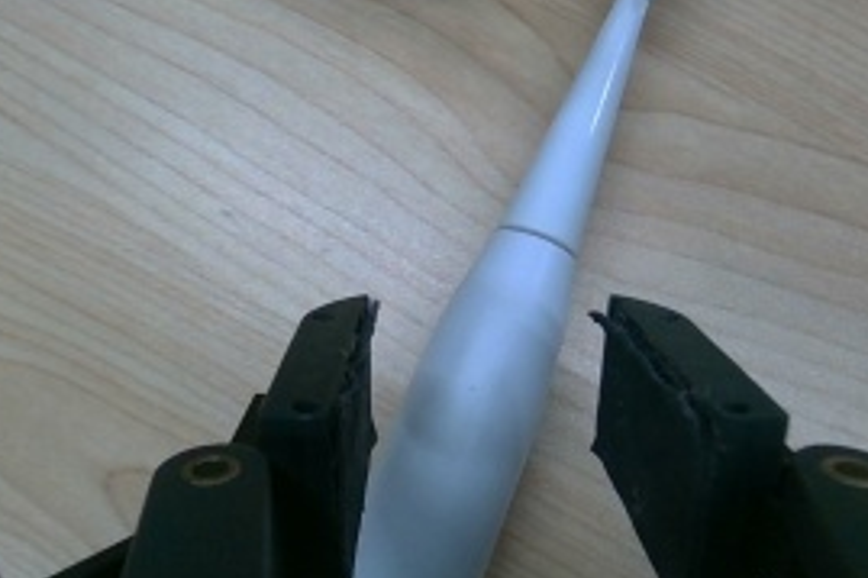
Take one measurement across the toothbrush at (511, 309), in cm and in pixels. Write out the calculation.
Physical span ≈ 2.0 cm
Edge pixels: (458, 287), (562, 331)
Span in the image = √((562 - 458)² + (331 - 287)²) = 113 px
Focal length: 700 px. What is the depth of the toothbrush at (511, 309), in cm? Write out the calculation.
Distance = focal length · physical span / span in the image = 700 · 2.0 / 113 = 12.4 cm
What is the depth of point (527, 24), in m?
0.155
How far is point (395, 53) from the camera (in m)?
0.156
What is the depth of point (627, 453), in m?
0.088
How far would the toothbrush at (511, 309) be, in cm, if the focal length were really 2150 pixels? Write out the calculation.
Distance = focal length · physical span / span in the image = 2150 · 2.0 / 113 = 38.1 cm
